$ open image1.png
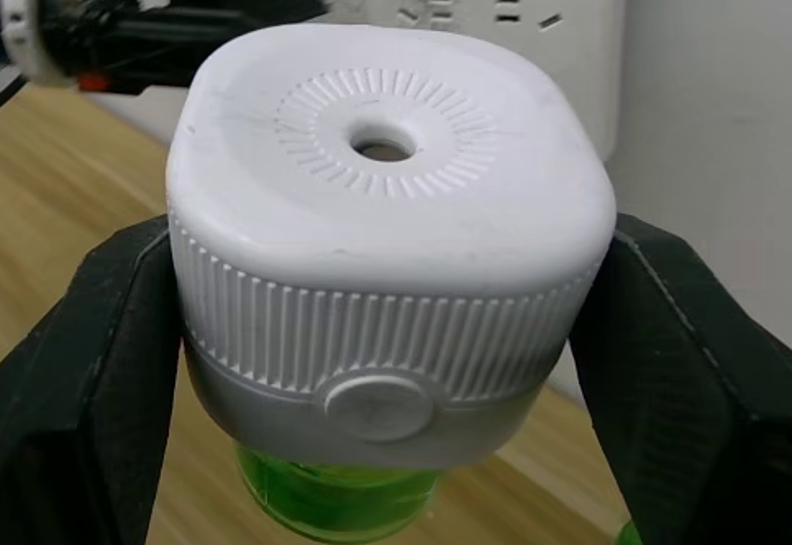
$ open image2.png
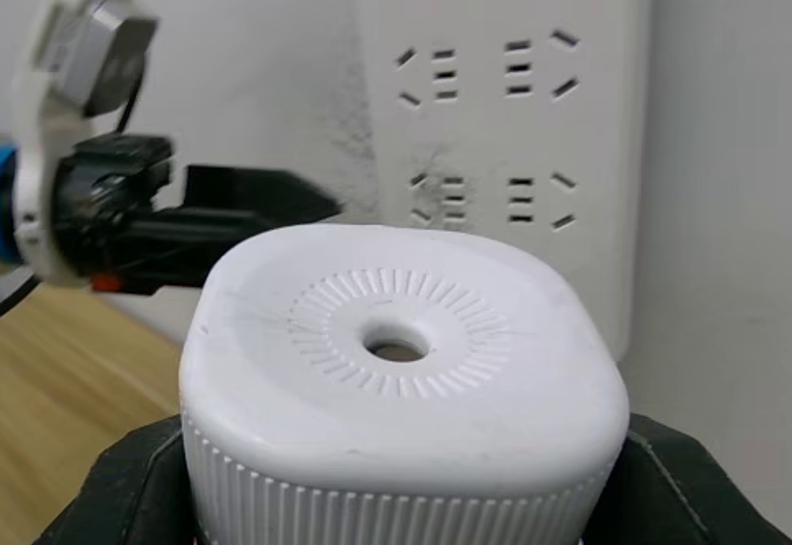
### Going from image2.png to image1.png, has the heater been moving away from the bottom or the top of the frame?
the bottom

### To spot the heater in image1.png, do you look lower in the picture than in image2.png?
no

